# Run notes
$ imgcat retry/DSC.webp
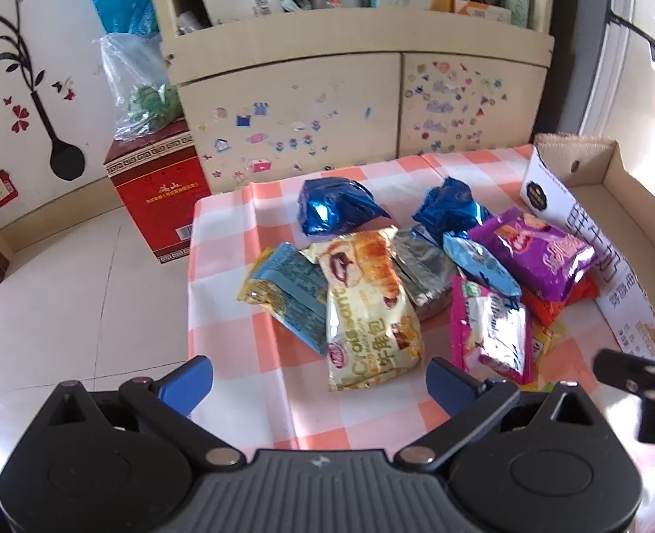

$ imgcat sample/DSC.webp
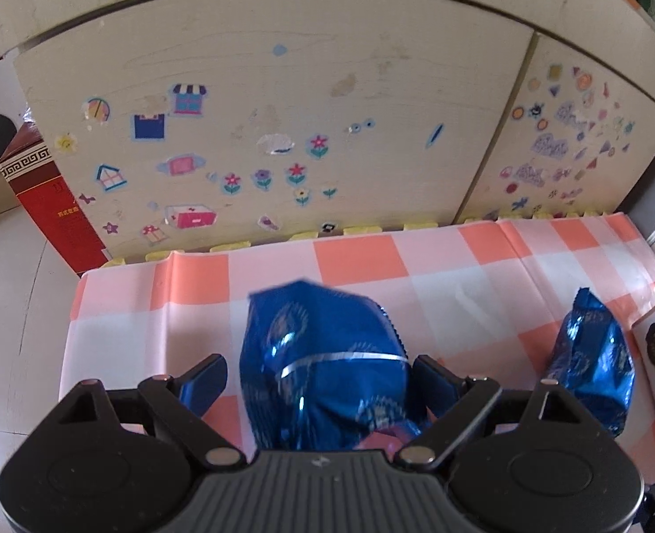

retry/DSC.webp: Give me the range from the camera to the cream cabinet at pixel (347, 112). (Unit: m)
0.38
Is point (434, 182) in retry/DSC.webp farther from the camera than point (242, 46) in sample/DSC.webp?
Yes
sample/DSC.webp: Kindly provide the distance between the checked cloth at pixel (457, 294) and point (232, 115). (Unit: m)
0.16
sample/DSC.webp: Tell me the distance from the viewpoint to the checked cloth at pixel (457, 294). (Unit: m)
0.20
